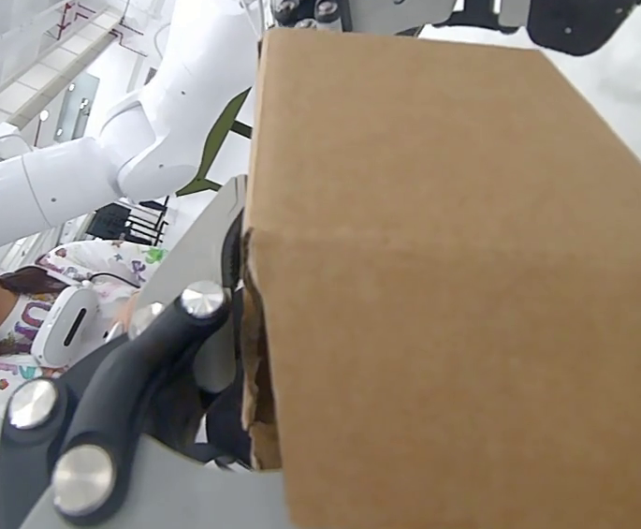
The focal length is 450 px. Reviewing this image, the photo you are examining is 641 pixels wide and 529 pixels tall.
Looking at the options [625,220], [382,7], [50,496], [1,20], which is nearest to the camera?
[50,496]

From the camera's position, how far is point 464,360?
6.9cm

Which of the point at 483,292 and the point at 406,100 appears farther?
the point at 406,100

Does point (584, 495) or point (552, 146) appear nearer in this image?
point (584, 495)

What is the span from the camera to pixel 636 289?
7.4 cm

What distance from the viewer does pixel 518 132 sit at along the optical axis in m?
0.096

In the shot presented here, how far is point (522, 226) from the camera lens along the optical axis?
0.258ft

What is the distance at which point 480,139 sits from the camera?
0.094 m

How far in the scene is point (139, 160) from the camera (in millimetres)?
459

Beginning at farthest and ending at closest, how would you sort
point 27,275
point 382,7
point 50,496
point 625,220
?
1. point 27,275
2. point 382,7
3. point 625,220
4. point 50,496

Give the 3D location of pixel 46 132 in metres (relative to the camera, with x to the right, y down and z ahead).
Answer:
(-3.847, -1.788, 5.602)

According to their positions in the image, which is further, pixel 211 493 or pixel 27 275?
pixel 27 275

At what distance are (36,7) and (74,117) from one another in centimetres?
164.5

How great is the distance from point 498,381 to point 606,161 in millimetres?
54

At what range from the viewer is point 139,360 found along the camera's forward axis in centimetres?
7.5

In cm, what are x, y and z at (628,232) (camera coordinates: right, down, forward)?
(5.2, -0.5, 7.9)

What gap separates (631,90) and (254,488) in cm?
33.0

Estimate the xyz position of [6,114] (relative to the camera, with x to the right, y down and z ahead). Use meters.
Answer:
(-4.082, -1.869, 5.056)

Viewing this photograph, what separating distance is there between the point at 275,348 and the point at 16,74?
285.81 inches

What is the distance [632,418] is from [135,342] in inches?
3.01

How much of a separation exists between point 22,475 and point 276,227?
0.166ft

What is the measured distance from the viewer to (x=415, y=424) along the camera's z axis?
0.066m

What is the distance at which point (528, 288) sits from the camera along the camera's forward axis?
7.3 cm
